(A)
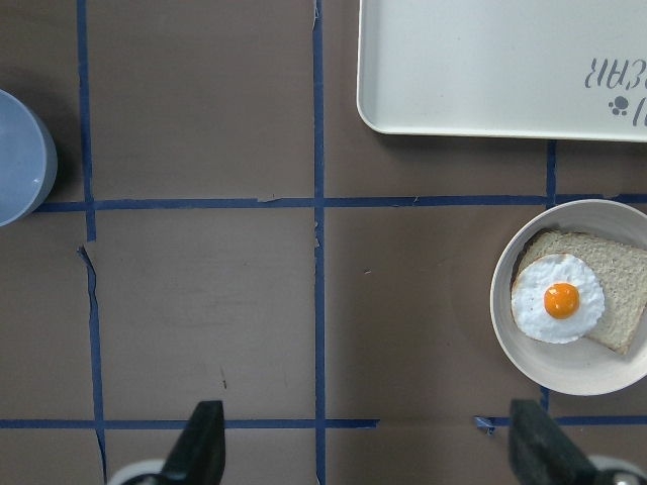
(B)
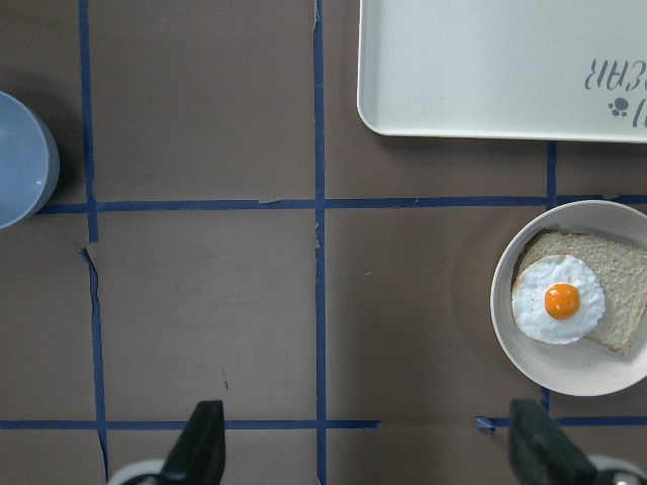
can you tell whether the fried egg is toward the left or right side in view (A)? Right
